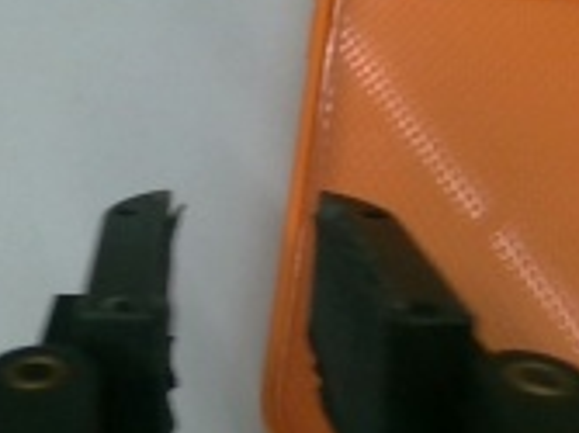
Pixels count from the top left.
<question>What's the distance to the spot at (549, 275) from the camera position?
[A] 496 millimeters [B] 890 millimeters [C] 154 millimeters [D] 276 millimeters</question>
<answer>C</answer>
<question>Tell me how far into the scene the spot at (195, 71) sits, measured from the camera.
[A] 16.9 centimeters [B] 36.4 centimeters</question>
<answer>A</answer>
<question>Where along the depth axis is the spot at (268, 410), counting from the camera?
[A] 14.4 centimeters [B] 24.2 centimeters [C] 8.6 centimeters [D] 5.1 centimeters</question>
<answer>A</answer>
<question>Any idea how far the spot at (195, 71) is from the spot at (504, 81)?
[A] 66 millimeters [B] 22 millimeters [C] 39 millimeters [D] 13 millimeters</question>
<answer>A</answer>
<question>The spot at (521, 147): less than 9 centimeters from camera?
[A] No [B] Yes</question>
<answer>A</answer>
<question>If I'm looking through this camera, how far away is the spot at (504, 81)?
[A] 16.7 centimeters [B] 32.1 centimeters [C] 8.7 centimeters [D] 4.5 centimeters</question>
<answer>A</answer>
